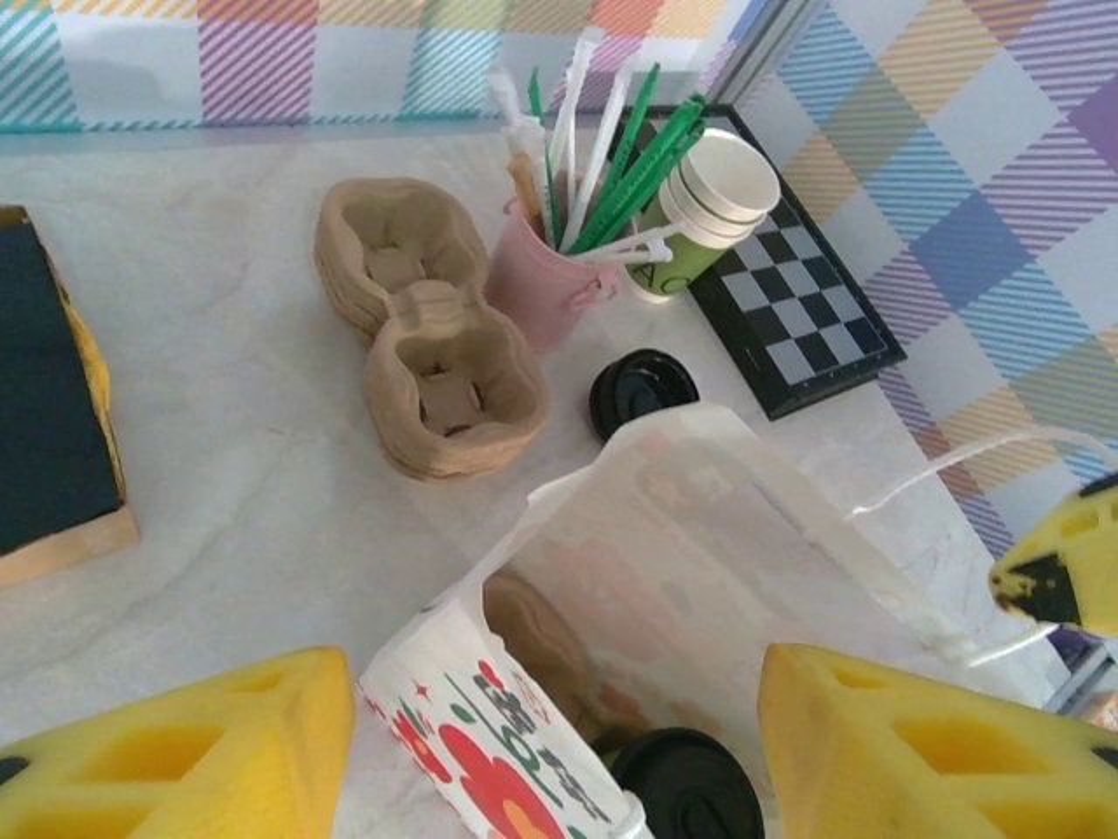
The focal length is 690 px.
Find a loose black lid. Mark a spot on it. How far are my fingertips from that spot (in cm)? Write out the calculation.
Where the fingertips would meet: pixel (555, 681), depth ≈ 9.3 cm
Loose black lid: pixel (643, 388), depth ≈ 56.1 cm
Forward = object depth − fingertip depth = 56.1 − 9.3 = 46.8 cm
Right of the fingertips ≈ 7.6 cm
Down from the fingertips ≈ -6.2 cm
Straight-line distance = √(forward² + right² + down²) = √(46.8² + 7.6² + (-6.2)²) = 47.8 cm
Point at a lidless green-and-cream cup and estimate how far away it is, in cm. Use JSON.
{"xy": [708, 207], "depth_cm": 54.0}
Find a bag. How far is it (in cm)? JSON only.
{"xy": [699, 525], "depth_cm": 29.2}
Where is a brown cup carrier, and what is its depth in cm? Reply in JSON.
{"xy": [428, 324], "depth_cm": 44.2}
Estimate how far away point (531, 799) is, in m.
0.25
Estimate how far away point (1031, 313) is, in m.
0.66
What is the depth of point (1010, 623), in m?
0.64
